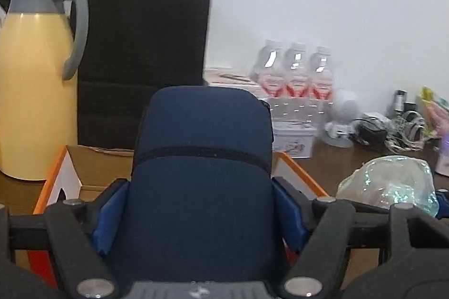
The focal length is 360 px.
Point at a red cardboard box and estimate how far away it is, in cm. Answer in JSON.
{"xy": [63, 177], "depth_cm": 42.3}
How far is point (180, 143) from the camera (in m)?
0.143
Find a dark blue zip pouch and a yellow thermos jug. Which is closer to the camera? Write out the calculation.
Dark blue zip pouch: at (203, 174), depth ≈ 13.1 cm
Yellow thermos jug: at (36, 84), depth ≈ 46.9 cm
Depths: 13.1 < 46.9
Closer to the camera: dark blue zip pouch
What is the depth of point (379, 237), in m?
0.090
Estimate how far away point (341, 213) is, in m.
0.093
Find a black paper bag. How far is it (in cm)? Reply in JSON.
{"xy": [146, 60], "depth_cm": 64.0}
